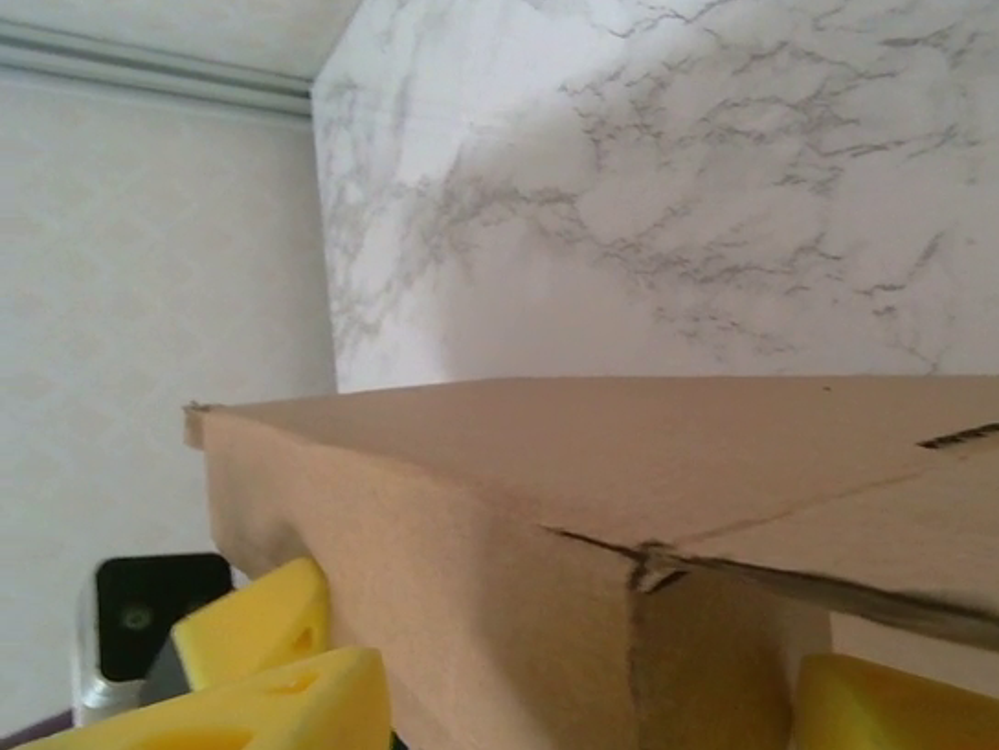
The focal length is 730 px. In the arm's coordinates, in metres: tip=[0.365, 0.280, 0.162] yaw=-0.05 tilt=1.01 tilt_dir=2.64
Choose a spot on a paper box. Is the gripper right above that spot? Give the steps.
Paper box: pixel (551, 530)
Where the gripper would land: (591, 685)
Offset right in the picture ≈ 0.007 m (as if seen from straight overhead; perspective puts the point's pixel left of the landing spot)
Offset up in the picture ≈ 0.022 m
Picture right, in the arm's axes = (cos(yaw), sin(yaw)) = (cos(-0.05), sin(-0.05)) = (0.999, -0.050)
Picture up, in the arm's axes = (-sin(yaw), cos(yaw)) = (0.050, 0.999)
Move = offset right * picture right + offset up * picture up = 0.007 * (0.999, -0.050) + 0.022 * (0.050, 0.999) = (0.008, 0.022) m
Goal = tip + move = (0.365, 0.280) + (0.008, 0.022) = (0.373, 0.302) m
Length of the move = sqrt(0.008^2 + 0.022^2) = 0.023 m
Lined up (within 0.02 m)? 0.023 >= 0.02, so no
